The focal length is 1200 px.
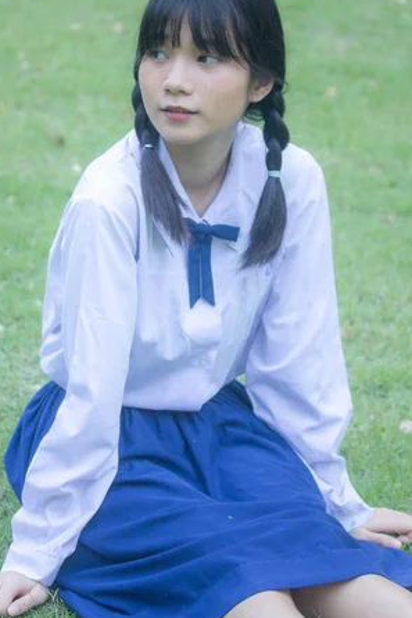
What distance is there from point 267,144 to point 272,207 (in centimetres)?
14

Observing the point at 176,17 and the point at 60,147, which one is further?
the point at 60,147

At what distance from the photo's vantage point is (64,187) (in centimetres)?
517

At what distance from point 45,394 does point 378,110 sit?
399 centimetres

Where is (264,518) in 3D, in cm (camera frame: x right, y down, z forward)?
(12, 42, 238)

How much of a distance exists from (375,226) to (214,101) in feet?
8.22

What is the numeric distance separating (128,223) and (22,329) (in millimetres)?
1582

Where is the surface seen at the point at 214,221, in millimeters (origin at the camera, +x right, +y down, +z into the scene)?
(19, -197, 2677)

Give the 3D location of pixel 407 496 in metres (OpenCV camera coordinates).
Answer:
(0.53, 0.50, 3.16)

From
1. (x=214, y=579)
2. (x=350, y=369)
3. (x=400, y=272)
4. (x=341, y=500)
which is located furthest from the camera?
(x=400, y=272)

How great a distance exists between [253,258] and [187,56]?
0.47 metres

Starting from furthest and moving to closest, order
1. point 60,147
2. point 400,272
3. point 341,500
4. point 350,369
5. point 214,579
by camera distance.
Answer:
1. point 60,147
2. point 400,272
3. point 350,369
4. point 341,500
5. point 214,579

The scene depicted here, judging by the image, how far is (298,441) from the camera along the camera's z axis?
9.18 feet

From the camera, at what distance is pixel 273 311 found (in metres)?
2.79

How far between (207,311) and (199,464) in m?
0.34

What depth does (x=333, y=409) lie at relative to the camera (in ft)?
9.21

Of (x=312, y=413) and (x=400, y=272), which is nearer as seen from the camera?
(x=312, y=413)

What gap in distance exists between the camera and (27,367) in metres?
3.75

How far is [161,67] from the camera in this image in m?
2.50

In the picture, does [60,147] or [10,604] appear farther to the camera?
[60,147]

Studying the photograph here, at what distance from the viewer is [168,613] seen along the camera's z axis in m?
2.39

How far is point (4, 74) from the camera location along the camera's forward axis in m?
6.75

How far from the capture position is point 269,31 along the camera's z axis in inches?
99.7
